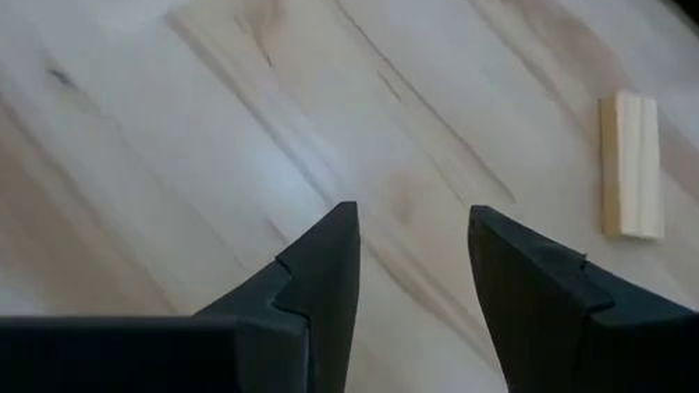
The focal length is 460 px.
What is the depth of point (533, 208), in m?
0.22
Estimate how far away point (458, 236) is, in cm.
21.4
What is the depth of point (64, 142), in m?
0.20
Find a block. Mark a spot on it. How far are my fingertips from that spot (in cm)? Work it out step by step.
Where the fingertips would meet: at (420, 220), depth ≈ 10.9 cm
Block: at (628, 119), depth ≈ 24.4 cm
Forward = object depth - fingertip depth = 24.4 - 10.9 = 13.5 cm
Right of the fingertips ≈ 12.6 cm
Down from the fingertips ≈ -3.1 cm
Straight-line distance = √(forward² + right² + down²) = √(13.5² + 12.6² + (-3.1)²) = 18.7 cm
